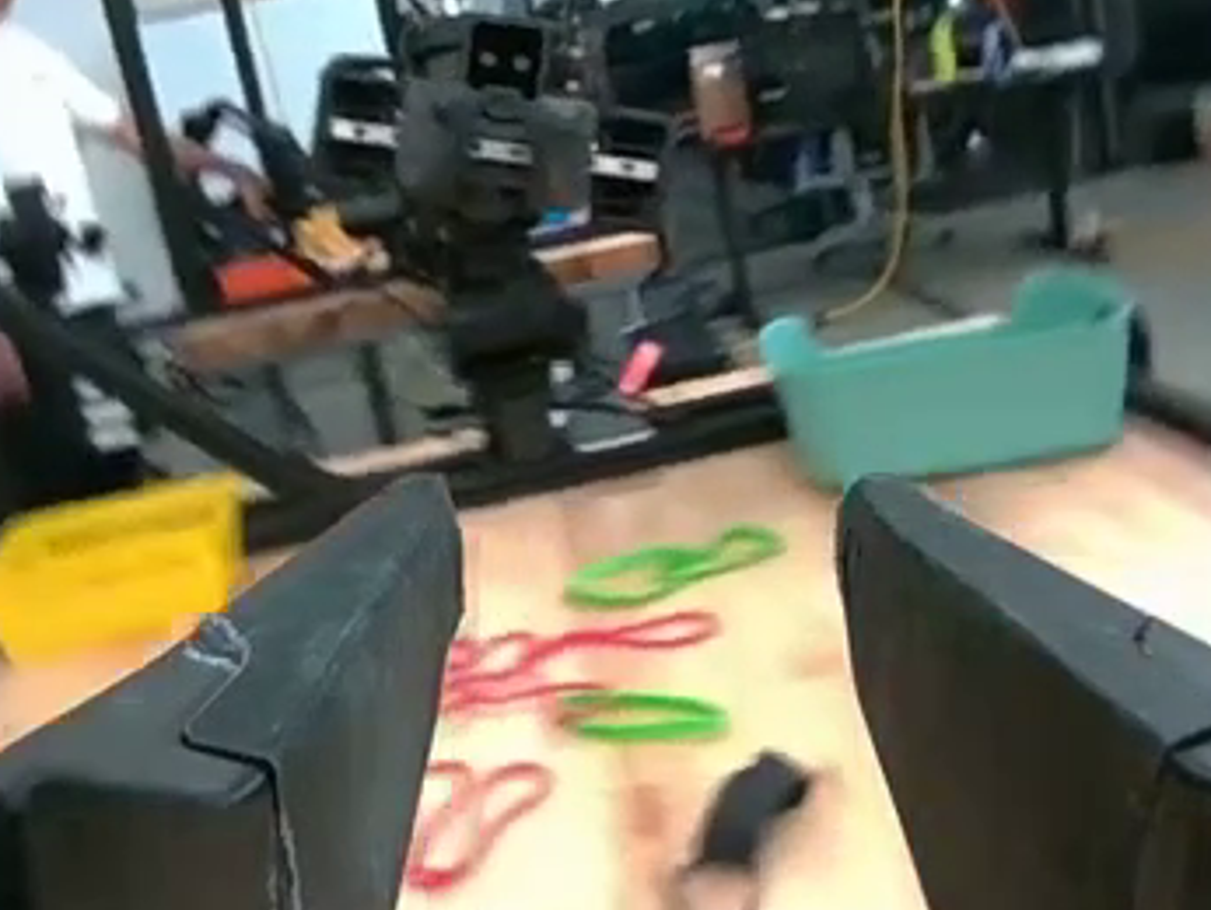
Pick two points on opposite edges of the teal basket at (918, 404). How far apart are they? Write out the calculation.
Actual size ≈ 18.6 cm
Edges: (787, 413), (1127, 349)
Size in the image = √((1127 − 787)² + (413 − 349)²) = 346 px
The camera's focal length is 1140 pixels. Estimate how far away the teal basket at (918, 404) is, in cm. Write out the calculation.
Distance = focal length × actual size ÷ size in the image = 1140 × 18.6 ÷ 346 = 61.3 cm
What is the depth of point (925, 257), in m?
4.395
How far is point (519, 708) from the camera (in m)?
0.506
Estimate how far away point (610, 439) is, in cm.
78.3
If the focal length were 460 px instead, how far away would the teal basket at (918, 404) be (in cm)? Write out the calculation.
Distance = focal length × actual size ÷ size in the image = 460 × 18.6 ÷ 346 = 24.7 cm
